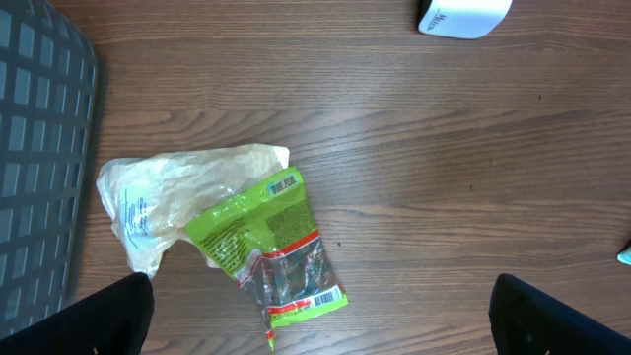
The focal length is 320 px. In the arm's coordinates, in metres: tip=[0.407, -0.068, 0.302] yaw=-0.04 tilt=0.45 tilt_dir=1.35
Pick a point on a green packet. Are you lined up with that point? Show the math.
Green packet: at (254, 233)
Going straight down, the gripper lands at: (294, 203)
Gap right in the image ≈ -0.046 m
Gap up in the image ≈ -0.033 m
Image right, in the arm's axes = (cos(yaw), sin(yaw)) = (cos(-0.04), sin(-0.04)) = (0.999, -0.040)
Image up, in the arm's axes = (-sin(yaw), cos(yaw)) = (0.040, 0.999)
Move = gap right · image right + gap up · image up = -0.046 · (0.999, -0.040) + (-0.033) · (0.040, 0.999) = (-0.047, -0.031) m
Goal = tip + move = (0.407, -0.068) + (-0.047, -0.031) = (0.360, -0.099) m
Length of the move = √((-0.047)² + (-0.031)²) = 0.056 m
Lined up (within 0.02 m)? 0.056 ≥ 0.02, so no
